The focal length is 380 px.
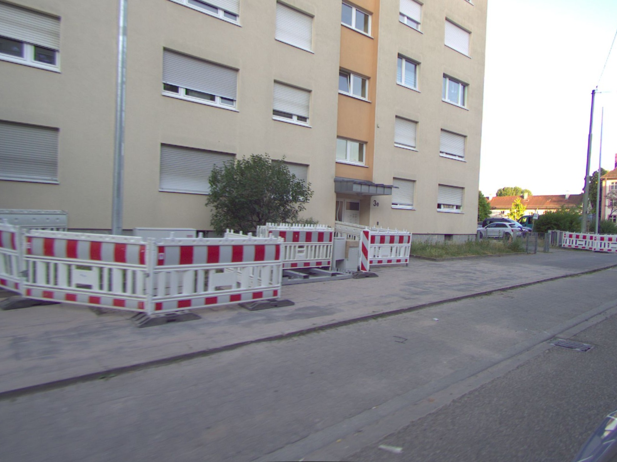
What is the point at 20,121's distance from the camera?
9462mm

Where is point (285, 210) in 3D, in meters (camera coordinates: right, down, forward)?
(-0.69, -0.63, 11.92)

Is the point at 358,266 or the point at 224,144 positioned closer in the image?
the point at 358,266

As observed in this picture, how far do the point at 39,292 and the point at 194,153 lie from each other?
733 centimetres

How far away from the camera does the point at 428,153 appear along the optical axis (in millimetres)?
18899

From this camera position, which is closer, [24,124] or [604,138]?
[24,124]

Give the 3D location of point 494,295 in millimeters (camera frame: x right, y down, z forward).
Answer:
(3993, 1335, 8165)

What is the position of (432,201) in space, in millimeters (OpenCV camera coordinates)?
(6285, -1433, 19256)

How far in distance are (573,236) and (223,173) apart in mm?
24843

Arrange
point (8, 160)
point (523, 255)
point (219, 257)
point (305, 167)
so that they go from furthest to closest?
point (523, 255)
point (305, 167)
point (8, 160)
point (219, 257)

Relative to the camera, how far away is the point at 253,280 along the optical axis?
7.16 meters

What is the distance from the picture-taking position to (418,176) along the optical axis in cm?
1852

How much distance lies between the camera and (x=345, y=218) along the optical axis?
16.7m

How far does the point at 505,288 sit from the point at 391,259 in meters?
3.59

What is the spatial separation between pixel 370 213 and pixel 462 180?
7.12 metres

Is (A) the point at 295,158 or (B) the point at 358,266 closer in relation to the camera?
(B) the point at 358,266

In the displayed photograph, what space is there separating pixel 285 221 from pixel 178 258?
8980 mm

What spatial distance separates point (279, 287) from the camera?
779 cm

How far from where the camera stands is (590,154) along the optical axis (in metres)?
24.9

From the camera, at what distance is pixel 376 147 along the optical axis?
16.7 m

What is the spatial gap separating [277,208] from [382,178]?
7.04 metres

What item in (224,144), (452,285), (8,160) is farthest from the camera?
(224,144)

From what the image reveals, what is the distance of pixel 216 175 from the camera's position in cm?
1150
